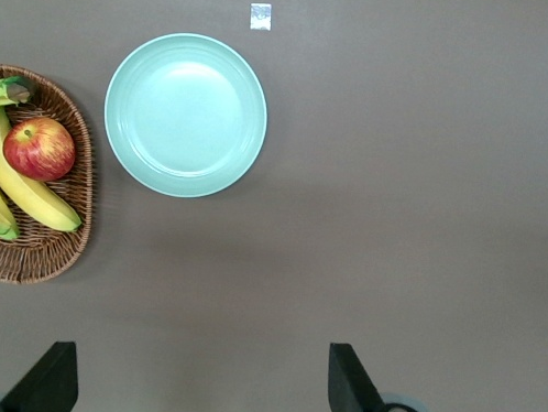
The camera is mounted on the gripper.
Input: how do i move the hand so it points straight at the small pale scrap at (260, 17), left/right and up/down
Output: Right by 4.5 cm, up by 24.0 cm
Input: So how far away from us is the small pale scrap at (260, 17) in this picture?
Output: ~51.3 cm
